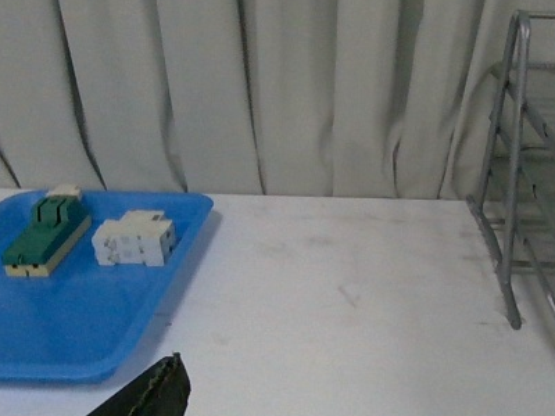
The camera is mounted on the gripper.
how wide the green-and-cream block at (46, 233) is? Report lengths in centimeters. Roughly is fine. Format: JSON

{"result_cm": 6}

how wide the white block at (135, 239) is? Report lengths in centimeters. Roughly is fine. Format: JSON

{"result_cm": 8}

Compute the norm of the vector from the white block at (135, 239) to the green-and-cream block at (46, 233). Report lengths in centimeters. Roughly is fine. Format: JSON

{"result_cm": 10}

